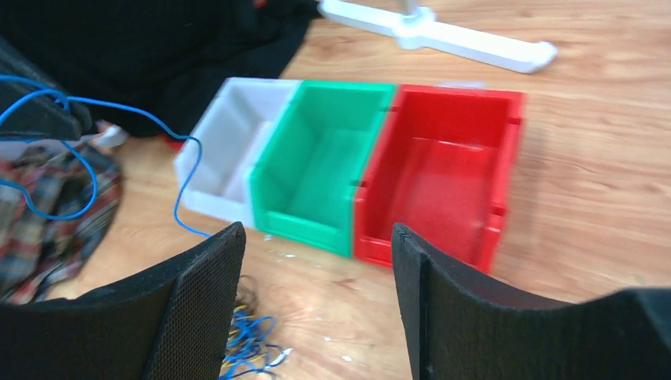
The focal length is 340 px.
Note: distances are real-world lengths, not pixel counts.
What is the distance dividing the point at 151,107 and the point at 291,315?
0.43 metres

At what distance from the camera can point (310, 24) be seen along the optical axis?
606 mm

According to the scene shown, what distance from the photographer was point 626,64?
371mm

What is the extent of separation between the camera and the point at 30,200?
1.513ft

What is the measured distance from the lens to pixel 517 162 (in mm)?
355

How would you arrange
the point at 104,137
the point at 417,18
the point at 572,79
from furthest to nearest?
the point at 104,137, the point at 417,18, the point at 572,79

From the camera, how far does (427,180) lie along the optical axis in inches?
14.82

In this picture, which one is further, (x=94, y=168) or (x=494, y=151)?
(x=94, y=168)

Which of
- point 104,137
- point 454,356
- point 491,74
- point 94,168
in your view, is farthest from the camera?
point 104,137

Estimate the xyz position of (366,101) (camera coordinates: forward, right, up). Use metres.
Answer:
(0.385, 0.039, 0.098)

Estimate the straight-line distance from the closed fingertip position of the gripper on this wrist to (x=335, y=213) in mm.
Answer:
246

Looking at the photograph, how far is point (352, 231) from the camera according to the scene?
0.32 m

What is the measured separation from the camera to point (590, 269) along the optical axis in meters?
0.29

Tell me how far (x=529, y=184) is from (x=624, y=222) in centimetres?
8.1

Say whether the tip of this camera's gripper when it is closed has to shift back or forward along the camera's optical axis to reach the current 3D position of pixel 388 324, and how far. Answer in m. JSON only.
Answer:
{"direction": "forward", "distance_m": 0.170}

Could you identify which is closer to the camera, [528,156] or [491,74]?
[528,156]

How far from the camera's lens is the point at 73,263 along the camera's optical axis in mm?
481

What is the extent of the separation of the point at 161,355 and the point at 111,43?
1.728 ft

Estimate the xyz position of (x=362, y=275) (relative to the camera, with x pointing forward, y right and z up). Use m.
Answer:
(0.350, 0.031, -0.090)

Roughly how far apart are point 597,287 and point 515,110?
16.3cm

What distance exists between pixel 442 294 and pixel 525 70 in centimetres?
41.3

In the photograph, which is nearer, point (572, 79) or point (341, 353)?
point (341, 353)

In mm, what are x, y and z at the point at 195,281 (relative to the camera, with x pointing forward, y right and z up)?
(93, -38, -26)

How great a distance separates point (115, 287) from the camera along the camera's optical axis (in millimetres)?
79

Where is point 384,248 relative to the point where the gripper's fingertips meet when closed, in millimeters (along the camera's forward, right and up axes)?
(162, 54, -36)

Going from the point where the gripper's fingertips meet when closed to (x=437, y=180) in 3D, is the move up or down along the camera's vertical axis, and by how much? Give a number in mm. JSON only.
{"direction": "up", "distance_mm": 28}

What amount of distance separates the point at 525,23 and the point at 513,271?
338 mm
